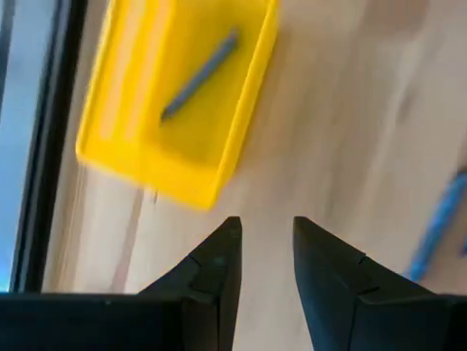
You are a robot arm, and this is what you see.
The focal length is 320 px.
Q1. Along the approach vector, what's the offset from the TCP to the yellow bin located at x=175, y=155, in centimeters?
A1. 15.2 cm

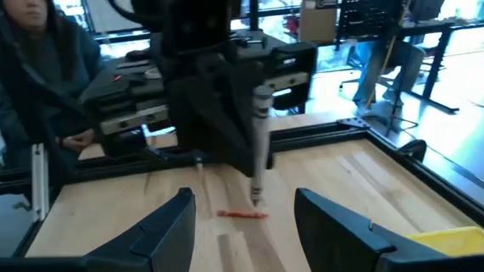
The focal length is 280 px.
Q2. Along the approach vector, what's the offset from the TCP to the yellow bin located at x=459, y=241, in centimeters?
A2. 19.9 cm

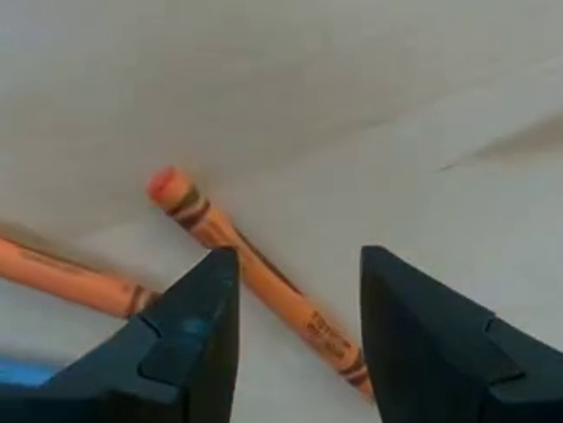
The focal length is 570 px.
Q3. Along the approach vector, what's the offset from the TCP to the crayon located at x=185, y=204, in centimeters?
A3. 2.5 cm

